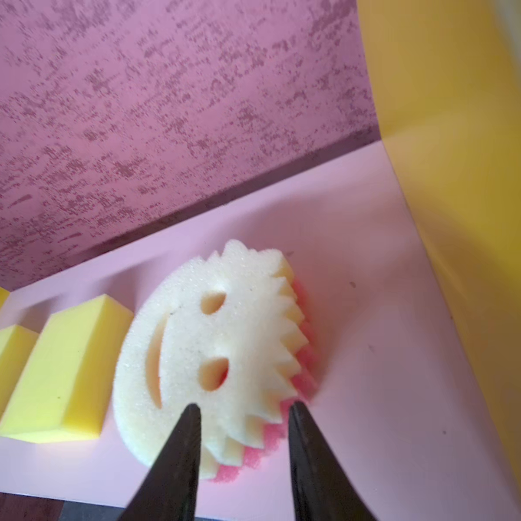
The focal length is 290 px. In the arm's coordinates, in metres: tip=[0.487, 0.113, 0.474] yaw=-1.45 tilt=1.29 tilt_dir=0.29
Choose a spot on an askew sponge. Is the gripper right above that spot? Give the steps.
Askew sponge: at (214, 341)
Where the gripper would land: (268, 438)
Offset right in the picture ≈ -0.019 m
Offset up in the picture ≈ 0.039 m
Picture right, in the arm's axes = (cos(yaw), sin(yaw)) = (cos(-1.45), sin(-1.45)) = (0.121, -0.993)
Picture up, in the arm's axes = (-sin(yaw), cos(yaw)) = (0.993, 0.121)
Move = offset right × picture right + offset up × picture up = -0.019 × (0.121, -0.993) + 0.039 × (0.993, 0.121) = (0.036, 0.024) m
Goal = tip + move = (0.487, 0.113) + (0.036, 0.024) = (0.523, 0.137) m
Length of the move = √(0.036² + 0.024²) = 0.043 m
Lined up (within 0.02 m)? 0.043 ≥ 0.02, so no
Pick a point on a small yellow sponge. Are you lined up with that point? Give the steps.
Small yellow sponge: at (58, 404)
Where the gripper would land: (268, 438)
Offset right in the picture ≈ -0.140 m
Offset up in the picture ≈ 0.035 m
Picture right, in the arm's axes = (cos(yaw), sin(yaw)) = (cos(-1.45), sin(-1.45)) = (0.121, -0.993)
Picture up, in the arm's axes = (-sin(yaw), cos(yaw)) = (0.993, 0.121)
Move = offset right × picture right + offset up × picture up = -0.140 × (0.121, -0.993) + 0.035 × (0.993, 0.121) = (0.018, 0.143) m
Goal = tip + move = (0.487, 0.113) + (0.018, 0.143) = (0.505, 0.256) m
Length of the move = √(0.018² + 0.143²) = 0.144 m
Lined up (within 0.02 m)? 0.144 ≥ 0.02, so no
